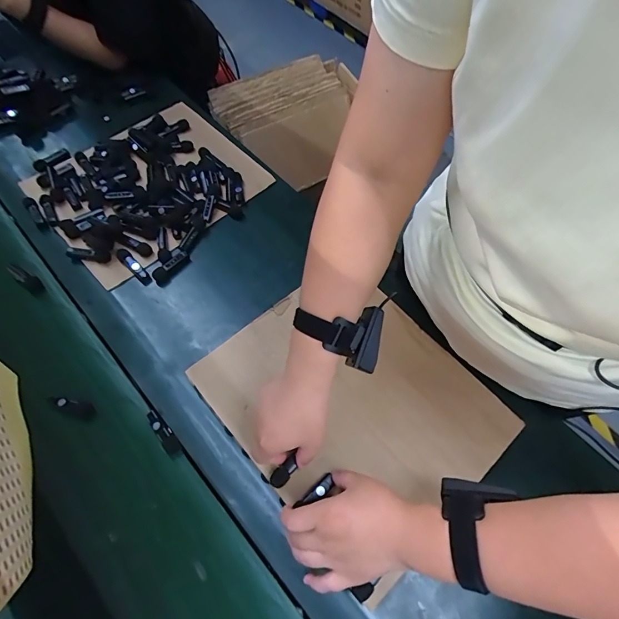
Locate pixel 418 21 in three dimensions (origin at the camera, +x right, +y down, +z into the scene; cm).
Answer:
(6.4, -16.8, 22.3)

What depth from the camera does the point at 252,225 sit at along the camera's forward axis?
654 mm

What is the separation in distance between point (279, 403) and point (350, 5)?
1.868m

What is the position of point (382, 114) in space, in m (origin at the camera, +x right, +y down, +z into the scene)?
(0.054, -0.145, 0.283)

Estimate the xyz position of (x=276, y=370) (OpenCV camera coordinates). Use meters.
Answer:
(-0.045, 0.084, 0.525)

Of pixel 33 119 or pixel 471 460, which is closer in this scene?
pixel 471 460

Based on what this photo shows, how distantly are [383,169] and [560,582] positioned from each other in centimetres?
32.0

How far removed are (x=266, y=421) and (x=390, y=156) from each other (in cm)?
28.3

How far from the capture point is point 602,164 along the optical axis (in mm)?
191

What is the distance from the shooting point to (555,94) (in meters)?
0.189

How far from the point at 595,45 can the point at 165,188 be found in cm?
62.5

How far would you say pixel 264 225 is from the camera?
25.72 inches

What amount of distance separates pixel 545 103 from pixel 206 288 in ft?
1.626

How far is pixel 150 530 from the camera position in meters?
0.455

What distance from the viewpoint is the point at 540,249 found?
0.784 ft

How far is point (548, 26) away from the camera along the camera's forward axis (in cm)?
17.7

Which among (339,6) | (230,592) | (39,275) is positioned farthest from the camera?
(339,6)

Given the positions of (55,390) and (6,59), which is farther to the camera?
(6,59)

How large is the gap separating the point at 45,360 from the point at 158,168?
0.374 m

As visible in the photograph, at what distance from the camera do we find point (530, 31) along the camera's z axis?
183mm

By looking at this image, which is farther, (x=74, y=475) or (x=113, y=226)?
(x=113, y=226)

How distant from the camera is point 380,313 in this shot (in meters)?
0.417

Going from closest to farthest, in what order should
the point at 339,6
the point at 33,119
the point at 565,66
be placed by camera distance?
the point at 565,66
the point at 33,119
the point at 339,6
